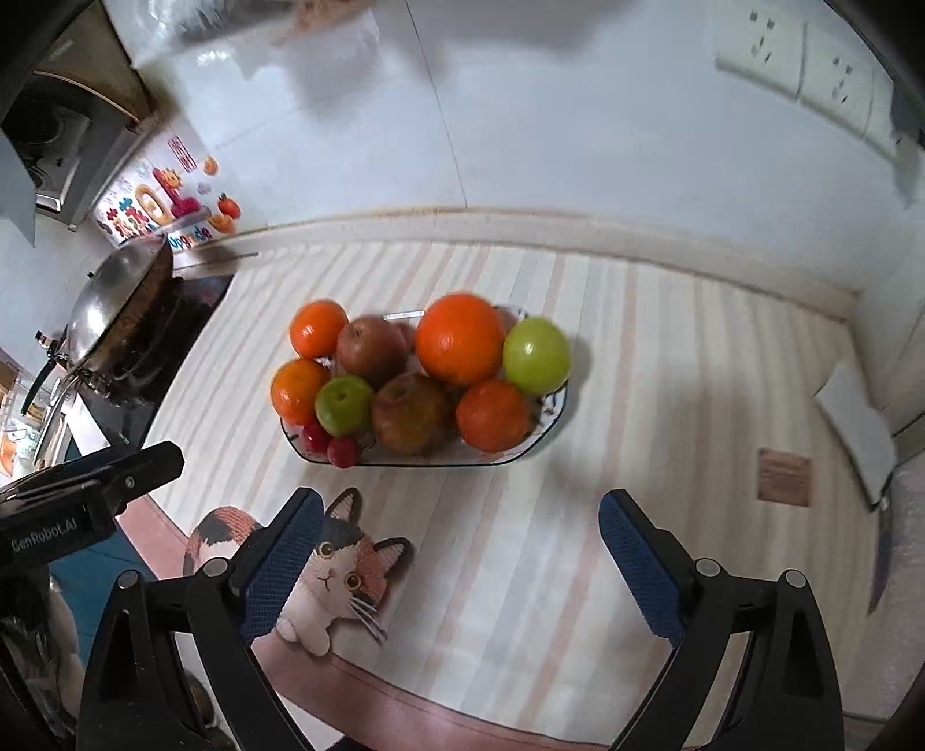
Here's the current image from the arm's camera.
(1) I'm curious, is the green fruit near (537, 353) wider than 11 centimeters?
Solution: no
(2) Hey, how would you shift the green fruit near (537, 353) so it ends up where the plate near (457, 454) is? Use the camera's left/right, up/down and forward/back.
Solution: 5.7 centimeters left, 7.7 centimeters down, 3.0 centimeters forward
